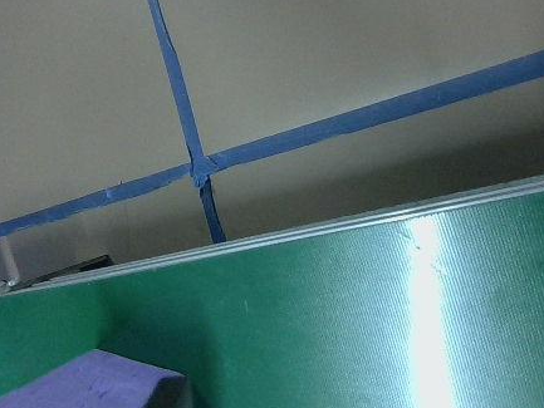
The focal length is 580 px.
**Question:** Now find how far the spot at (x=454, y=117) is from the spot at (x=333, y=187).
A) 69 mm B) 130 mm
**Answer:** A

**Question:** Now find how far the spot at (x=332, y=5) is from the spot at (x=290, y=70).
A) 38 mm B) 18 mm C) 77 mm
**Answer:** A

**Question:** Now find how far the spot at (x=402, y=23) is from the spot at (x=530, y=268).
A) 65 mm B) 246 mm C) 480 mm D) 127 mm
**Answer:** D

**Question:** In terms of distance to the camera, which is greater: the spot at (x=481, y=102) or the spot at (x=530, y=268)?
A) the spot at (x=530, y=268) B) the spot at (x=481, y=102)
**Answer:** B

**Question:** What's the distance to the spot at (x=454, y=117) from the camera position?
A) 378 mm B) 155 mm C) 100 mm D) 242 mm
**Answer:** D

